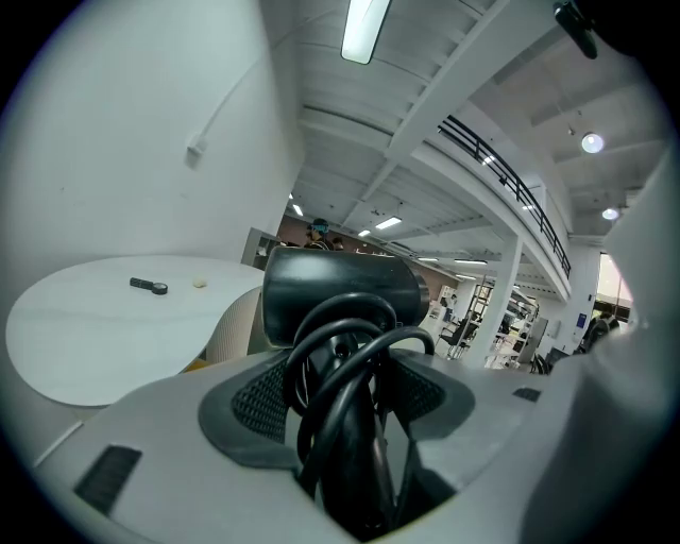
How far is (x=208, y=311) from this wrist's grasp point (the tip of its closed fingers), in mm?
452

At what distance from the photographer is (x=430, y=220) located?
10.814 ft

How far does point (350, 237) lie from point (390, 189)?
2.25 m

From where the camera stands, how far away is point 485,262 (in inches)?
133.63

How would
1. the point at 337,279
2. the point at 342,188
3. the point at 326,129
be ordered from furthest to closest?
the point at 342,188, the point at 326,129, the point at 337,279

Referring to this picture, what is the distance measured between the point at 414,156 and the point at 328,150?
4.508 ft

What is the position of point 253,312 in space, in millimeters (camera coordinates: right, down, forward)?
(-537, 247, 938)

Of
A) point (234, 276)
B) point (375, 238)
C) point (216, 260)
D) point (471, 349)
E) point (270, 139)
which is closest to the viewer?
point (234, 276)

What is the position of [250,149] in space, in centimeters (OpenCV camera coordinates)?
(-66.5, -94.6, 94.7)

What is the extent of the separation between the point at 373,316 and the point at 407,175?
2.85 meters

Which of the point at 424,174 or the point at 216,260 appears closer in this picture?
the point at 216,260

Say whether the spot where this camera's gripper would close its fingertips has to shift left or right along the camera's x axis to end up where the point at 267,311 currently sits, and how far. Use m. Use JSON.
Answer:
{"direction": "left", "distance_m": 0.048}

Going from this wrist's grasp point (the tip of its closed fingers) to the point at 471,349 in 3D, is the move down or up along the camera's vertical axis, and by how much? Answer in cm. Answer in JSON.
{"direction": "down", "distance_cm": 116.9}

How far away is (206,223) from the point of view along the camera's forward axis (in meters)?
0.84

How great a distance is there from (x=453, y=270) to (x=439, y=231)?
201.7 centimetres

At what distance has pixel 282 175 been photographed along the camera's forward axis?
5.732 feet

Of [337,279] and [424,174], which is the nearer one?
[337,279]

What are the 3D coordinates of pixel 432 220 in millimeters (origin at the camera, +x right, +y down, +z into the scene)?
(2146, -1216, 3241)

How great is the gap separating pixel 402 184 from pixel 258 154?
7.594 feet

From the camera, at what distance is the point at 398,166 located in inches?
81.35

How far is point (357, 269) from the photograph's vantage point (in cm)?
9.8

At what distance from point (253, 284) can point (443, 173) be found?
2177 millimetres

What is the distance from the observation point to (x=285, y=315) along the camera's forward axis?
8.6 cm

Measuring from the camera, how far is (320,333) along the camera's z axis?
77 mm

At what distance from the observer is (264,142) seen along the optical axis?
3.512 feet

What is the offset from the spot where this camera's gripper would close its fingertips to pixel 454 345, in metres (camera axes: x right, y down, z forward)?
(2.259, 1.355, 2.484)

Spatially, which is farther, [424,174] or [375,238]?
[375,238]
